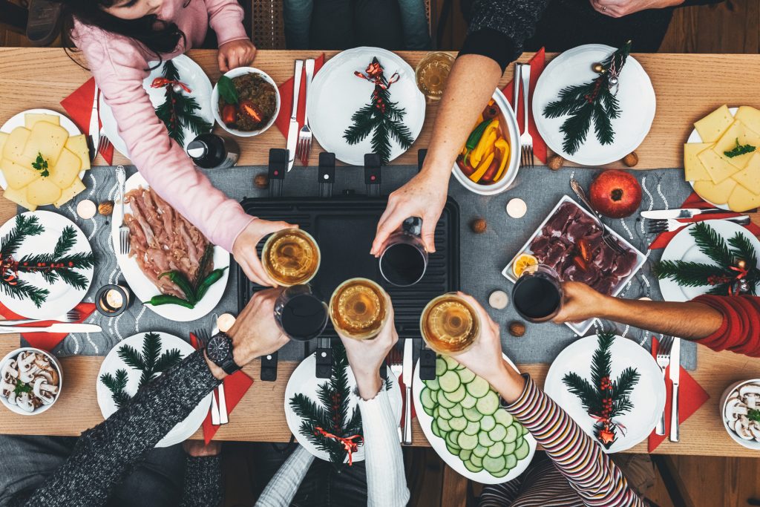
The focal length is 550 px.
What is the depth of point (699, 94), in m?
1.150
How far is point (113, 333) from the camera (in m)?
1.182
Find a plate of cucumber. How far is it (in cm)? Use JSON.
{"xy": [471, 424], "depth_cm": 117.4}
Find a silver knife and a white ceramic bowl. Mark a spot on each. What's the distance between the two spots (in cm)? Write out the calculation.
Silver knife: at (294, 116), depth ≈ 117.7 cm
White ceramic bowl: at (512, 154), depth ≈ 110.2 cm
Offset in the image plane ≈ 46.2 cm
Depth offset = 117.7 − 110.2 = 7.5 cm
Straight-line distance = √(offset in the image plane² + depth offset²) = √(46.2² + 7.5²) = 46.8 cm
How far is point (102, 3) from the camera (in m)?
1.001
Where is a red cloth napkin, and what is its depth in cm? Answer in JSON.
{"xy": [521, 115], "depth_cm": 116.3}
